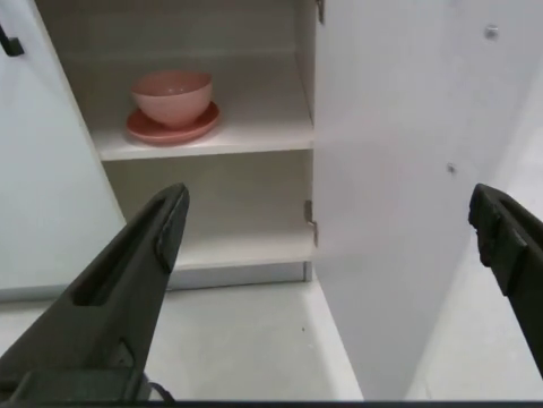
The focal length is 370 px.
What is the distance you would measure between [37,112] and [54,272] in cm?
37.7

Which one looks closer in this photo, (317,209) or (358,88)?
(358,88)

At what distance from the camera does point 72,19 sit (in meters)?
0.90

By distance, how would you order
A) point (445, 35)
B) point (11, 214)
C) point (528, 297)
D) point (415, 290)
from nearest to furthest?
point (528, 297) → point (445, 35) → point (415, 290) → point (11, 214)

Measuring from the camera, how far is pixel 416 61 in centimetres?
28.9

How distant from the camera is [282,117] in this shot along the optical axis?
0.69 metres

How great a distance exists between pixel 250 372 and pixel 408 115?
62.0cm

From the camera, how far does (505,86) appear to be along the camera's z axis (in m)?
0.20

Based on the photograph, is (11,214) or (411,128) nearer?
(411,128)

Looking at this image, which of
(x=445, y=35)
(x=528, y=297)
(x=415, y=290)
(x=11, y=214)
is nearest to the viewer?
(x=528, y=297)

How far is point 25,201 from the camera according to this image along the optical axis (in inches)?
26.84

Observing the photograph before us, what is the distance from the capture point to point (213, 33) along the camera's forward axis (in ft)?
3.14

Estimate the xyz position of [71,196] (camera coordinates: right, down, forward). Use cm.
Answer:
(-34.5, -1.2, 67.7)

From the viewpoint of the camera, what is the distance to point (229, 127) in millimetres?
681

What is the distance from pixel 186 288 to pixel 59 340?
863 mm

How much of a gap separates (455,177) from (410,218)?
89 mm

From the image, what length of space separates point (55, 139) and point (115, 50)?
0.45 meters

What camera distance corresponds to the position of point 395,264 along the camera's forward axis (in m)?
0.40

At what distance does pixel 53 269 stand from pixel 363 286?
643 mm

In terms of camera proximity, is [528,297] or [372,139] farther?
[372,139]

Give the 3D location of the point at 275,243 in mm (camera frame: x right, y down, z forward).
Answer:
(11, 88, 821)

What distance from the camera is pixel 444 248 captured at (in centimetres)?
29.8

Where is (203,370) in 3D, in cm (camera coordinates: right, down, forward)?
(-13.6, 33.6, 76.0)
